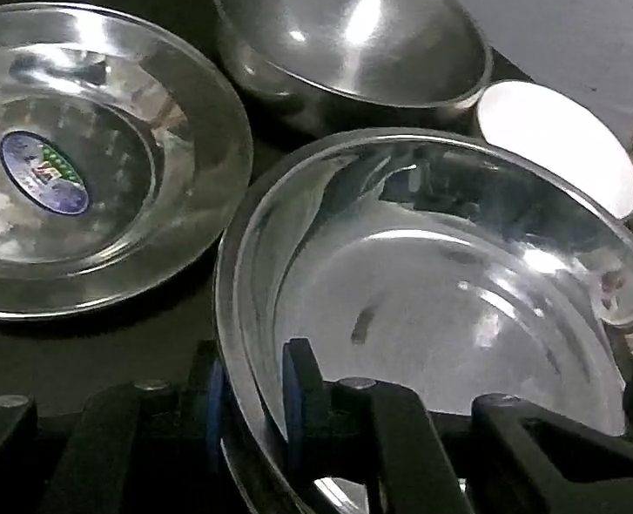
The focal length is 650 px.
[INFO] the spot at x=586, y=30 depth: 331 mm
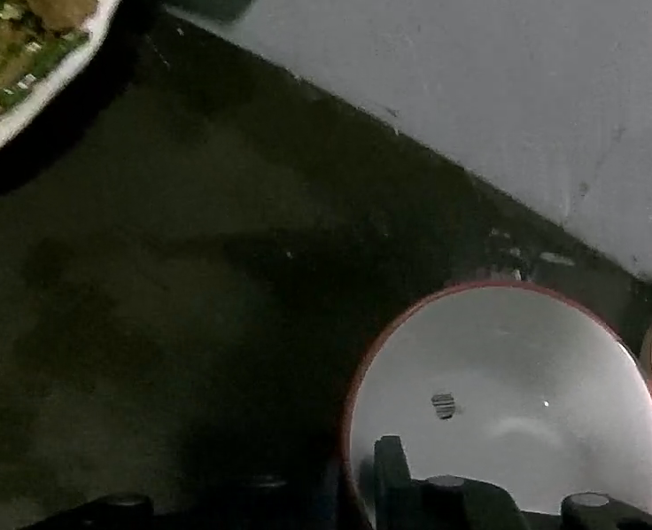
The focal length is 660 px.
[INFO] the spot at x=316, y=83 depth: 259 mm
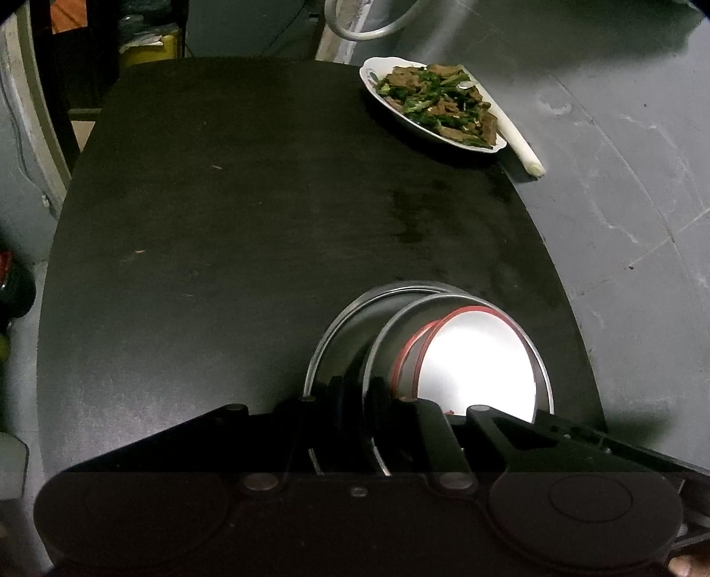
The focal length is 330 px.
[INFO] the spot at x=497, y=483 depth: 53 mm
